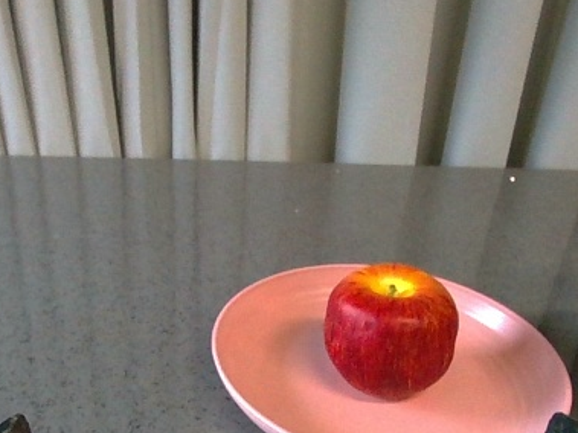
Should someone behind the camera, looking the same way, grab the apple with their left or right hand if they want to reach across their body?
left
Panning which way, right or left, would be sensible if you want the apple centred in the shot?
right
